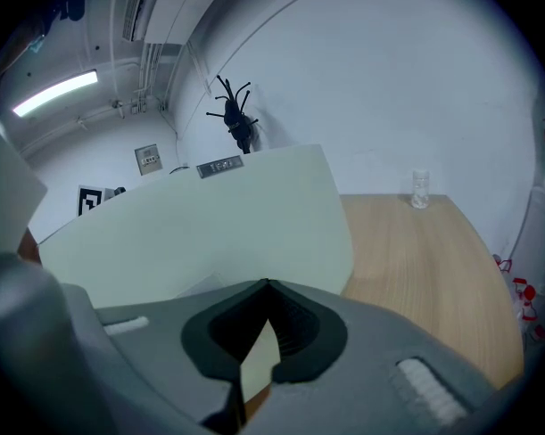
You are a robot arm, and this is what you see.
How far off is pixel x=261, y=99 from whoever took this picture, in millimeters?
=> 781
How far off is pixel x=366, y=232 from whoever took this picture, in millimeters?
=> 374
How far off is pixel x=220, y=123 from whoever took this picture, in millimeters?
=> 1170
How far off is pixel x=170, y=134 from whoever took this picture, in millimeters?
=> 2124
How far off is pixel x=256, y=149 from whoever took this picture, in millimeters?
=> 1042
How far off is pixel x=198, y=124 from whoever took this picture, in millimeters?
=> 1463
